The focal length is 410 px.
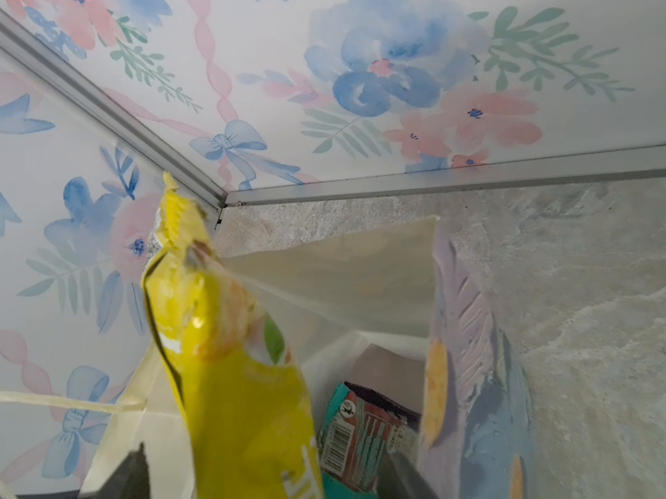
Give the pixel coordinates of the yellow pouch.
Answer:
(249, 419)

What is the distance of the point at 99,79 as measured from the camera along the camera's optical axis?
19.93 inches

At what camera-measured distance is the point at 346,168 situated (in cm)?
54.9

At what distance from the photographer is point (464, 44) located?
1.159ft

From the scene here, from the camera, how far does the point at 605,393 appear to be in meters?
0.330

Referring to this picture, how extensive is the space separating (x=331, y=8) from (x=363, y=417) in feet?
1.025

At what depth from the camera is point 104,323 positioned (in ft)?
1.839

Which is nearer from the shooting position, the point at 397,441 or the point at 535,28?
the point at 397,441

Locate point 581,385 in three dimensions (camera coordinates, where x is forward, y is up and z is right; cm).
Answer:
(33.9, -9.5, 17.9)

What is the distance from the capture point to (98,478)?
182mm

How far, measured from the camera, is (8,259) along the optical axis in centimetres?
45.5

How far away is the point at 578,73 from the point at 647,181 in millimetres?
100

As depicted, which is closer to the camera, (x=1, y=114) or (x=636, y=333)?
(x=636, y=333)

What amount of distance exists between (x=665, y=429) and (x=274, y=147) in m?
0.451

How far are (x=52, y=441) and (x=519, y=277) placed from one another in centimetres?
59.8

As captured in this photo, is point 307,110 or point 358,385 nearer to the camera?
point 358,385

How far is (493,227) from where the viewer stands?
0.422 meters

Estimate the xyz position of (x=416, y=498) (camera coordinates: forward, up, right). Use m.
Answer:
(0.085, -0.046, 0.016)
